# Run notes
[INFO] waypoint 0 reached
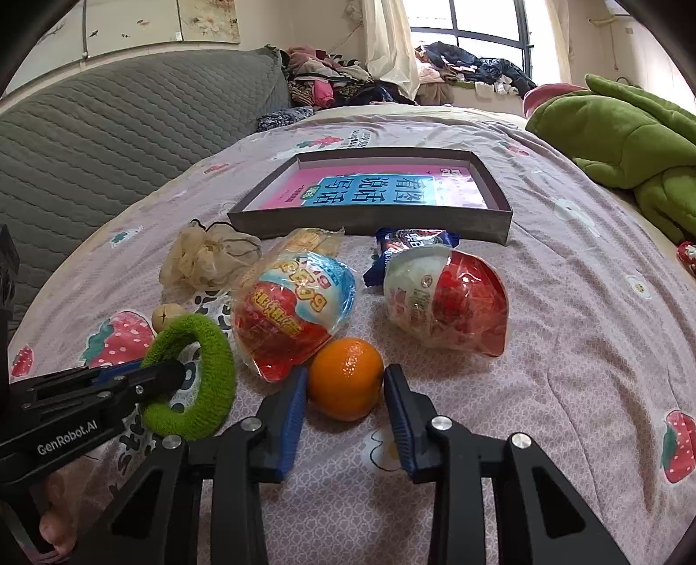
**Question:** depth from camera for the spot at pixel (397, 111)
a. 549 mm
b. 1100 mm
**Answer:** b. 1100 mm

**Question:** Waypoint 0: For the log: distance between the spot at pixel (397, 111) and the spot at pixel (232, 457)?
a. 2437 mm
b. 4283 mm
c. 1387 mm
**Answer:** c. 1387 mm

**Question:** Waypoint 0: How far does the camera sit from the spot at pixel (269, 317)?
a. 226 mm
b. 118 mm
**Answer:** b. 118 mm

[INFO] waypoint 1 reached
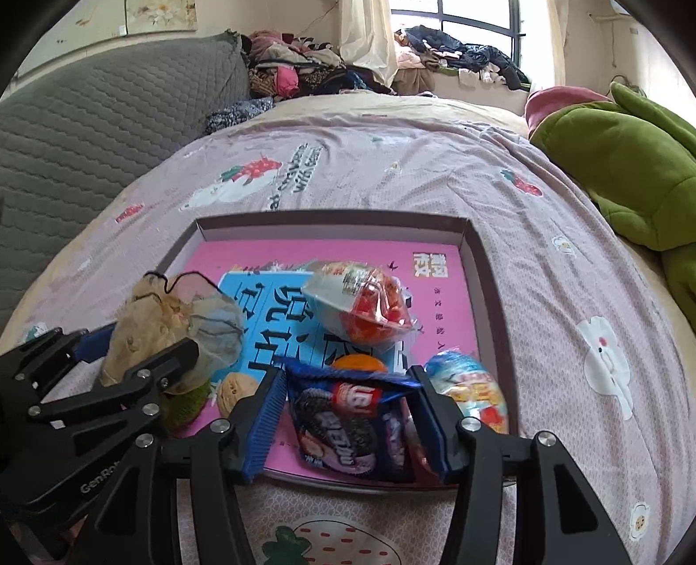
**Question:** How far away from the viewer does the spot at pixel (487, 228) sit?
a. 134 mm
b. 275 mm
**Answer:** b. 275 mm

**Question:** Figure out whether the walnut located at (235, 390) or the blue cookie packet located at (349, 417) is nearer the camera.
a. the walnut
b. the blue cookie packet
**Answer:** b. the blue cookie packet

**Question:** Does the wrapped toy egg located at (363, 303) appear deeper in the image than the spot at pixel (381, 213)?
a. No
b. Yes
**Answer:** a. No

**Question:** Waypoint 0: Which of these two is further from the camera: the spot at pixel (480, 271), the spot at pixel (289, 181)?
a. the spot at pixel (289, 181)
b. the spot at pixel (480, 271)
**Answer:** a. the spot at pixel (289, 181)

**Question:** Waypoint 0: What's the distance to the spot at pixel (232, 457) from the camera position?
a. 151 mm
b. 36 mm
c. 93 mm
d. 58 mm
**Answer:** d. 58 mm

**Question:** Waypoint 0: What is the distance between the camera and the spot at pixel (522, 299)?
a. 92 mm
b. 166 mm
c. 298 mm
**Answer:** b. 166 mm

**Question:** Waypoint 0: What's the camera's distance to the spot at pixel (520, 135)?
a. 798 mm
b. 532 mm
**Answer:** b. 532 mm

